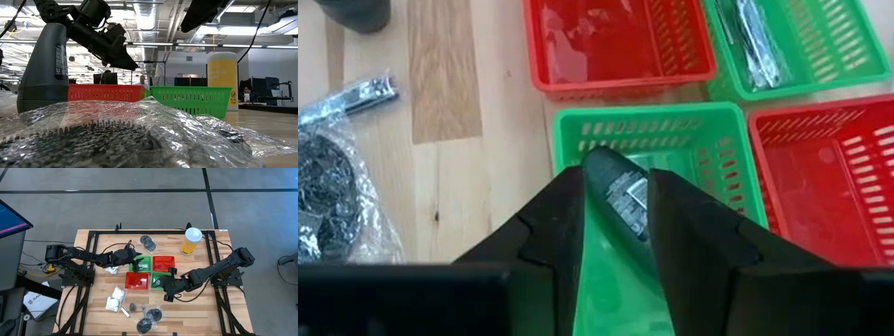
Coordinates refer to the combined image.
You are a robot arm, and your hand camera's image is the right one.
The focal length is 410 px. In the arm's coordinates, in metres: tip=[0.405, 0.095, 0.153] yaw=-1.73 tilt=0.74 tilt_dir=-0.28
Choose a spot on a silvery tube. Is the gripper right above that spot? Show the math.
Silvery tube: at (753, 19)
Spot straight below the gripper: (566, 233)
Offset right in the image ≈ 0.148 m
Offset up in the image ≈ 0.165 m
Image right, in the arm's axes = (cos(yaw), sin(yaw)) = (cos(-1.73), sin(-1.73)) = (-0.159, -0.987)
Image up, in the arm's axes = (-sin(yaw), cos(yaw)) = (0.987, -0.159)
Move = offset right × image right + offset up × image up = 0.148 × (-0.159, -0.987) + 0.165 × (0.987, -0.159) = (0.139, -0.172) m
New position = tip + move = (0.405, 0.095) + (0.139, -0.172) = (0.544, -0.077) m
Length of the move = √(0.139² + (-0.172)²) = 0.221 m
Lined up (within 0.02 m)? 0.221 ≥ 0.02, so no
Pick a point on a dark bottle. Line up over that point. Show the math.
Dark bottle: at (614, 191)
Spot straight below the gripper: (566, 233)
Offset right in the image ≈ 0.027 m
Offset up in the image ≈ 0.023 m
Image right, in the arm's axes = (cos(yaw), sin(yaw)) = (cos(-1.73), sin(-1.73)) = (-0.159, -0.987)
Image up, in the arm's axes = (-sin(yaw), cos(yaw)) = (0.987, -0.159)
Move = offset right × image right + offset up × image up = 0.027 × (-0.159, -0.987) + 0.023 × (0.987, -0.159) = (0.018, -0.030) m
New position = tip + move = (0.405, 0.095) + (0.018, -0.030) = (0.423, 0.065) m
Length of the move = √(0.018² + (-0.030)²) = 0.035 m
Already lined up (within 0.02 m)? 0.035 ≥ 0.02, so no
